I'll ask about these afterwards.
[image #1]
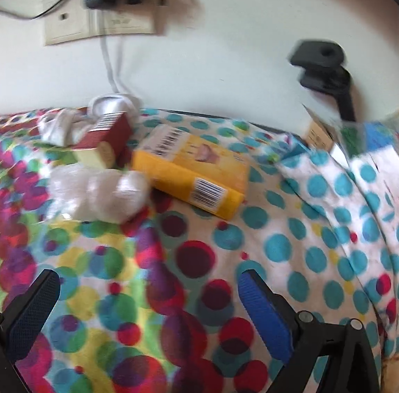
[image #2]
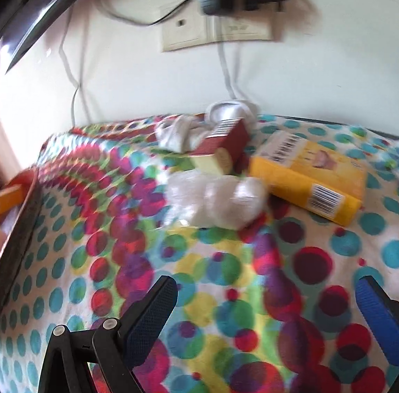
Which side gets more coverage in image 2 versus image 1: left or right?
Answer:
Left.
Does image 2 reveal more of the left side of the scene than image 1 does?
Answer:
Yes.
